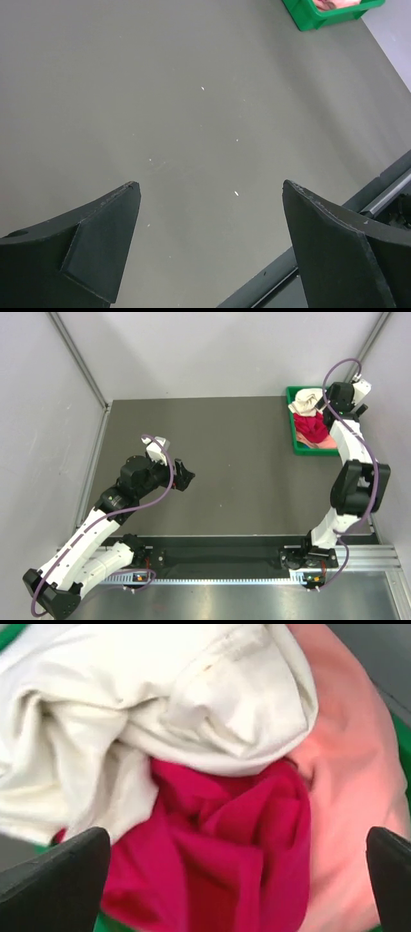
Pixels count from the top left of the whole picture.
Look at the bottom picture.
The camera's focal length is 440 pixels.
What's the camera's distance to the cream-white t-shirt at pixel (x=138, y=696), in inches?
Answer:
Depth: 9.6 inches.
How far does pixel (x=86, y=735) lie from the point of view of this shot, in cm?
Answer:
Roughly 25.1 centimetres from the viewpoint.
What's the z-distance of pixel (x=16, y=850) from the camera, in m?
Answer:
Around 0.381 metres.
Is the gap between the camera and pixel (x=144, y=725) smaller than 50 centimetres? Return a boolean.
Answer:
true
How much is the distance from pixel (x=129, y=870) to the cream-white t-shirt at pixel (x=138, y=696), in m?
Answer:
0.105 metres or so.
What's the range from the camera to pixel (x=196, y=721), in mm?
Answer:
It's about 230 millimetres away.
